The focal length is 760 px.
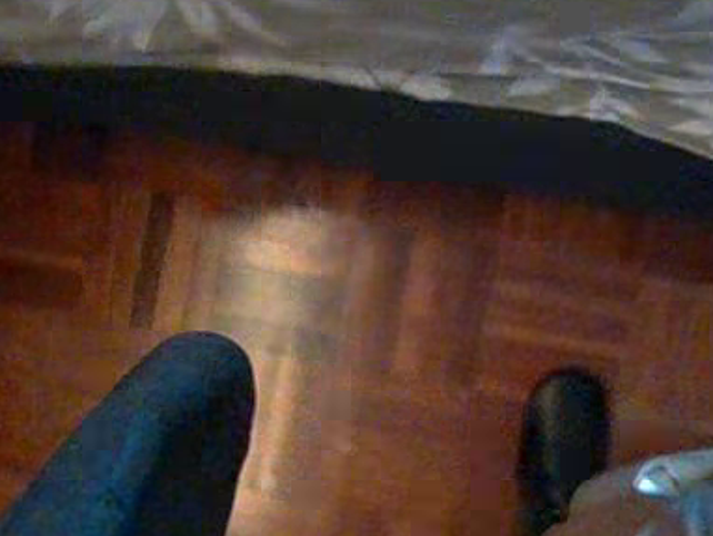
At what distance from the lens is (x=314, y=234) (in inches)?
27.64

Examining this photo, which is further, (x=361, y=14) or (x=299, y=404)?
(x=299, y=404)

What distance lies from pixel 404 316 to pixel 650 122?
36.3 centimetres

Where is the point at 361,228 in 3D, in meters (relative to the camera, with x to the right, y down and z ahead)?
(0.006, -0.034, 0.694)

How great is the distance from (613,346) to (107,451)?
628mm

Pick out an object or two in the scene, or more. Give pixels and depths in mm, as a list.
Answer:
- parquet floor (346, 333): 692 mm

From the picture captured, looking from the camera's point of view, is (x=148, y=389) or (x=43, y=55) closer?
(x=148, y=389)

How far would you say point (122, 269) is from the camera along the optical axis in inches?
28.70

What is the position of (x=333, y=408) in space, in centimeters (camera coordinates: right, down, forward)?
(-2.0, 12.7, 69.2)

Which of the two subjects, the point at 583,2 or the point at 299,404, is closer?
the point at 583,2

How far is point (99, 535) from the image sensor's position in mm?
63

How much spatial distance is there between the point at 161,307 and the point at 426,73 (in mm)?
449

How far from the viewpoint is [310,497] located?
2.271ft

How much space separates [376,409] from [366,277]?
120 mm

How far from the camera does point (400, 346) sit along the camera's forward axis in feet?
2.25

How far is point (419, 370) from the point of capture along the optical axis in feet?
2.22

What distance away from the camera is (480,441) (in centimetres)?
66.5

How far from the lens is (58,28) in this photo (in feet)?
1.20
